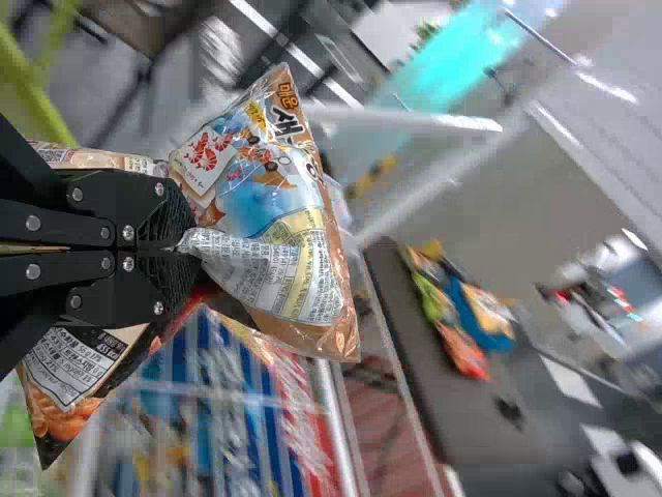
1. which is nearer, the spot at pixel (206, 284) or the spot at pixel (26, 195)
A: the spot at pixel (26, 195) B: the spot at pixel (206, 284)
A
2. For this image, is the spot at pixel (498, 448) less than 50 cm away from the camera?
A: Yes B: No
B
3. does the spot at pixel (597, 216) exceed 400 cm in distance from the camera
A: Yes B: No
B
4. Please compare the spot at pixel (533, 275) and the spot at pixel (163, 366) and say which is nearer to the camera.
A: the spot at pixel (533, 275) B: the spot at pixel (163, 366)
B
